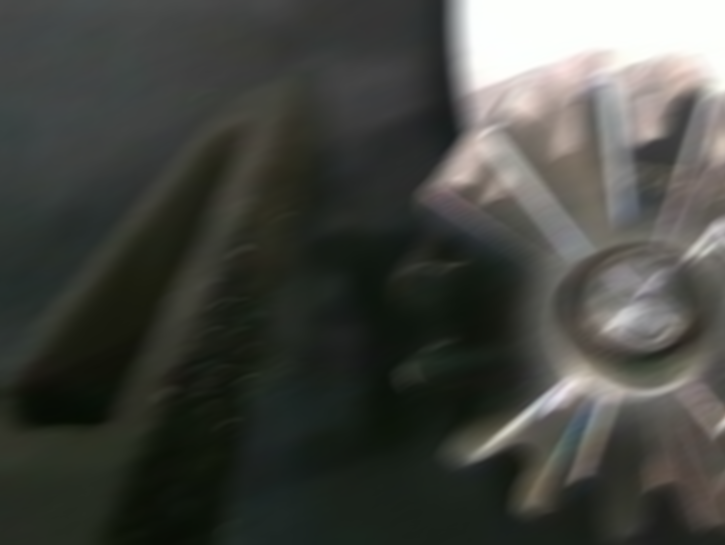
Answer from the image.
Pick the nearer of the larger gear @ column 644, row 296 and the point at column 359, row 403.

larger gear @ column 644, row 296

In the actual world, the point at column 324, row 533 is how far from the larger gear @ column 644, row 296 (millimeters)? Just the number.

75

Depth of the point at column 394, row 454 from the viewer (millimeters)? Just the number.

156

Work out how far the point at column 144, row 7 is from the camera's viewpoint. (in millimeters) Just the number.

143

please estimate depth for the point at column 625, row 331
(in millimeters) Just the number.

107

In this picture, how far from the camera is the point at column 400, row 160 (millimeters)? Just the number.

142

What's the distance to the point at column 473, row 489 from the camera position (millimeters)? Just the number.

155

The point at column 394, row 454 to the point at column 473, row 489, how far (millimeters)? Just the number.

13

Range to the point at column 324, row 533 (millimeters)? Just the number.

163

